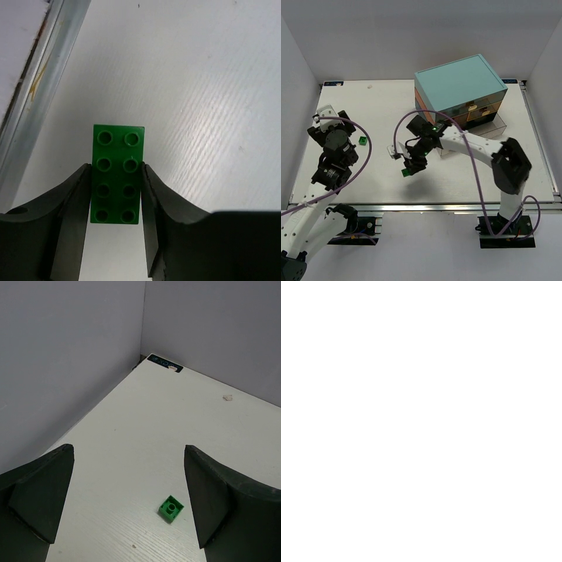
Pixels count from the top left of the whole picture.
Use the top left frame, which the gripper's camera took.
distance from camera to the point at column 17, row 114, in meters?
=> ~0.244 m
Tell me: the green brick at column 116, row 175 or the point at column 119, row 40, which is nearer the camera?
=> The green brick at column 116, row 175
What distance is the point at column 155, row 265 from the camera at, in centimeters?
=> ~7.9 cm
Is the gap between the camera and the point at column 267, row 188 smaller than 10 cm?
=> Nope
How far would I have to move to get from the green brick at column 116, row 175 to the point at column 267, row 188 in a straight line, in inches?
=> ~7.2 in
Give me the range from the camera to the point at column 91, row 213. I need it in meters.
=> ~0.140 m
